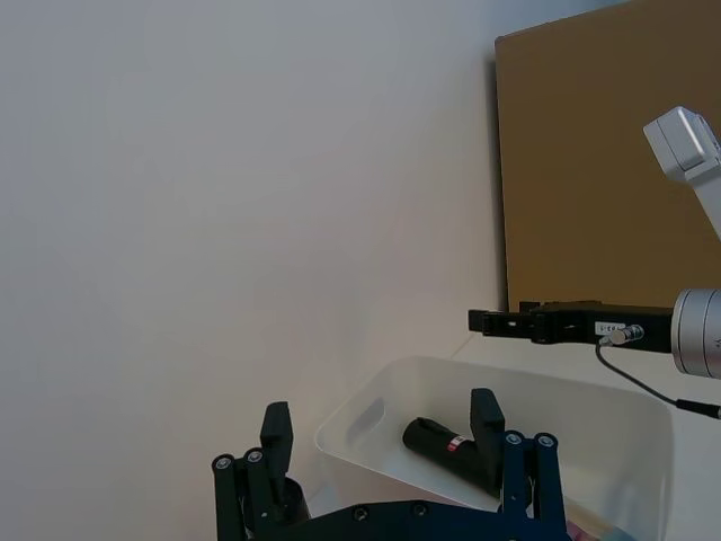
Question: Figure out the depth difference between the brown board at pixel (608,159) and the closer surface at (453,432)
[meters]
Answer: 0.176 m.

Question: Taking depth into account, what's the distance between the surface at (453,432) and the brown board at pixel (608,159)? [meters]
Answer: 0.508 m.

Question: The surface at (30,355) and the surface at (317,233): which is further from the camera?
Answer: The surface at (317,233).

